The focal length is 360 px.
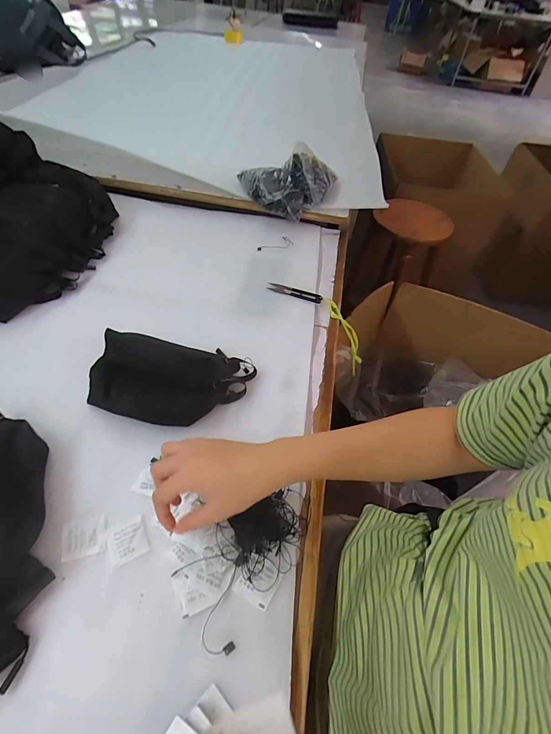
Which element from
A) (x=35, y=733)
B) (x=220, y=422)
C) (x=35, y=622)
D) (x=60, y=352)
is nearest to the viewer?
(x=35, y=733)

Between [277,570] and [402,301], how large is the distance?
2.786 ft

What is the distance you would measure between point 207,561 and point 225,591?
0.111 ft

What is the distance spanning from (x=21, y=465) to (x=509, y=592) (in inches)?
18.97

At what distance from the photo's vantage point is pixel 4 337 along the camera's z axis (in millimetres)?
553

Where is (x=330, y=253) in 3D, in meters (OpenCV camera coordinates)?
(0.120, -0.250, 0.782)

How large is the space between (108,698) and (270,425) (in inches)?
12.16

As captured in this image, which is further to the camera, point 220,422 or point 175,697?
point 220,422

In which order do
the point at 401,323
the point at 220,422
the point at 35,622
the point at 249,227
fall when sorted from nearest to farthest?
1. the point at 35,622
2. the point at 220,422
3. the point at 249,227
4. the point at 401,323

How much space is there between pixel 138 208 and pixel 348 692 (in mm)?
900

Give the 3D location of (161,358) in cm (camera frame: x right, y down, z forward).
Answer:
(-15.8, -1.3, 49.6)

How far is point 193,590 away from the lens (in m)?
0.36

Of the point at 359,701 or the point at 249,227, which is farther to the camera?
the point at 249,227

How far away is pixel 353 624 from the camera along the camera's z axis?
0.37 meters

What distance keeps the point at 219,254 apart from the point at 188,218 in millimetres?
154

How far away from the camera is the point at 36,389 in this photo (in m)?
0.50

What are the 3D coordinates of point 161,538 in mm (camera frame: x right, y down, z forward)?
(-124, 187, 393)

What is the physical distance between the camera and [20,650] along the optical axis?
32.5 centimetres

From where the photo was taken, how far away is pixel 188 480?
0.34 m

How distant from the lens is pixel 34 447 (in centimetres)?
43.4

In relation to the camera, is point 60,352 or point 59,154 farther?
point 59,154

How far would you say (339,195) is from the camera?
0.88 m

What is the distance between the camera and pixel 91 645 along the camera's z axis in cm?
33.4
